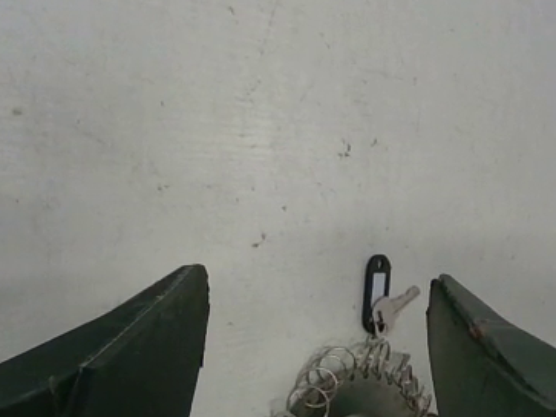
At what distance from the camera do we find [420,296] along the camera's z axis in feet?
1.305

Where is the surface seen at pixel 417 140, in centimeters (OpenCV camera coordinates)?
(9.2, -4.5, 39.1)

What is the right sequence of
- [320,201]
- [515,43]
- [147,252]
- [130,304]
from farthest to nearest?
[515,43], [320,201], [147,252], [130,304]

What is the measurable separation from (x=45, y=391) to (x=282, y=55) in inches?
10.32

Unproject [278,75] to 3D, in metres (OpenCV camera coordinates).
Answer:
(0.000, -0.068, 0.314)

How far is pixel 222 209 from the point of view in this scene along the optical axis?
0.294 m

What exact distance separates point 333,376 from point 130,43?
20.6cm

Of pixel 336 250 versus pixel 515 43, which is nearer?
pixel 336 250

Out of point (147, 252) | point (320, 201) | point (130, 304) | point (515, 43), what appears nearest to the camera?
point (130, 304)

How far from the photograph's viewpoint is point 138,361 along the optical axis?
10.2 centimetres

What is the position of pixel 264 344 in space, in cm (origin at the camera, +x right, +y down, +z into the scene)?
(-0.7, 7.0, 31.3)

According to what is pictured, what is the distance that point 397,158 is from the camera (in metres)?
0.378

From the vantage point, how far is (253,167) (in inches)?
12.04

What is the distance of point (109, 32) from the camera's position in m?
0.256

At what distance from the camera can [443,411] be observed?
0.397ft

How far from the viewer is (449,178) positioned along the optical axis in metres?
0.415

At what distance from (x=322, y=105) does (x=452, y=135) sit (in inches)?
5.05

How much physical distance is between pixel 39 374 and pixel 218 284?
210mm

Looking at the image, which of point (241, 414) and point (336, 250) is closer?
point (241, 414)

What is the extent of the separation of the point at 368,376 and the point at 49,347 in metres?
0.290

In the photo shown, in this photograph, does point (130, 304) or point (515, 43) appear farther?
point (515, 43)

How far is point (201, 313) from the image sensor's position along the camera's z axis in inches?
5.72

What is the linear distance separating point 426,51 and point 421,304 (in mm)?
169
